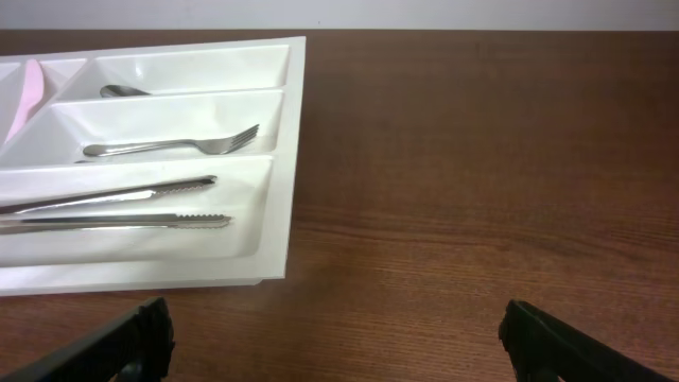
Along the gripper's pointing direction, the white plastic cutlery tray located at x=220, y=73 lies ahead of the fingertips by 384 mm.
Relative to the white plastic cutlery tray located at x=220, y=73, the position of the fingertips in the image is lower.
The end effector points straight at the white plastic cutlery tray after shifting 150 mm left and 24 mm up.
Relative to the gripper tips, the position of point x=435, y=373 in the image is lower.
